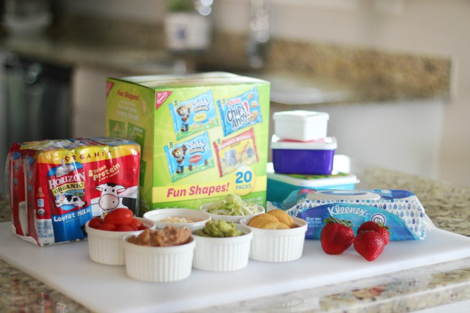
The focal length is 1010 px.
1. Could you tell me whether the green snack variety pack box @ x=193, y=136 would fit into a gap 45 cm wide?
yes
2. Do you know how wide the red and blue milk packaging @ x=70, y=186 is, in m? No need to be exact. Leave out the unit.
0.13
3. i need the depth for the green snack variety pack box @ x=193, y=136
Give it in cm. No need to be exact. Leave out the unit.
136
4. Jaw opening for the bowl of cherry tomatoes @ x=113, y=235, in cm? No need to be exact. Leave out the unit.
7
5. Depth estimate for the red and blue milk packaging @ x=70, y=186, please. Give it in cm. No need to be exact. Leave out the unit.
128
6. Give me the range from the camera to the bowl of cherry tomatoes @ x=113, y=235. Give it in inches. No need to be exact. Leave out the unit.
48
